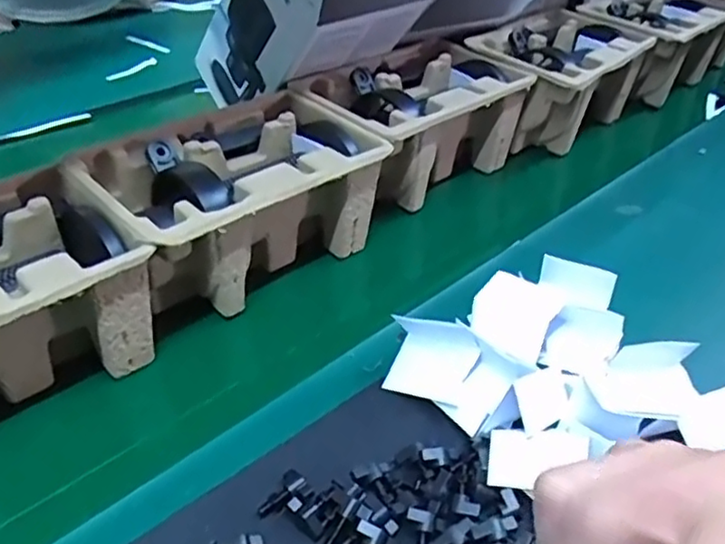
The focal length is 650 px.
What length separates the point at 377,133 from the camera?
56.3cm

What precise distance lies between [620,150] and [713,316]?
10.21 inches

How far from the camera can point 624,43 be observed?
76.3 centimetres

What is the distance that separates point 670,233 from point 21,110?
79.2cm

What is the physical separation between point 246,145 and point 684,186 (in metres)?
0.465

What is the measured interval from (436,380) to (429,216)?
28.1cm

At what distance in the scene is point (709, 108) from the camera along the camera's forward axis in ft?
2.993

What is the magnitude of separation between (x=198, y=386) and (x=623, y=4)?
2.474 feet

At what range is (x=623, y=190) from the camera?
679 mm

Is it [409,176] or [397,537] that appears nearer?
[397,537]

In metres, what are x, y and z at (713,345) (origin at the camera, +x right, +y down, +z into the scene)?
(0.346, 0.073, 0.643)

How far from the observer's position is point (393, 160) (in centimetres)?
60.6

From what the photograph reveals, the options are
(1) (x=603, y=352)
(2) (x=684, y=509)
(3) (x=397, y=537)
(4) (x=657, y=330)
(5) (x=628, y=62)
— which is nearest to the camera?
(2) (x=684, y=509)

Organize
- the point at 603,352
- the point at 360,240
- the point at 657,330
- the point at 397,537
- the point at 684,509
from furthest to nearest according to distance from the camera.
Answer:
the point at 657,330 → the point at 360,240 → the point at 603,352 → the point at 397,537 → the point at 684,509

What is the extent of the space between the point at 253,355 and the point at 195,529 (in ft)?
0.661

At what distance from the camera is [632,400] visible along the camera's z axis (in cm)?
46.5

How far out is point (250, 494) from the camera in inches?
15.32

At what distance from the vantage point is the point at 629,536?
0.167m

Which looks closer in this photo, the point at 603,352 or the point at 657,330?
the point at 603,352

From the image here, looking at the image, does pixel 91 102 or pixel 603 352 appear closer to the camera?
pixel 603 352

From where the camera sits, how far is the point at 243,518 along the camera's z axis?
0.379m

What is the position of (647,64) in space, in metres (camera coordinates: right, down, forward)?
(0.355, -0.258, 0.812)

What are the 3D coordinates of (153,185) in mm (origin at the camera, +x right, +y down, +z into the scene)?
(-169, -70, 527)
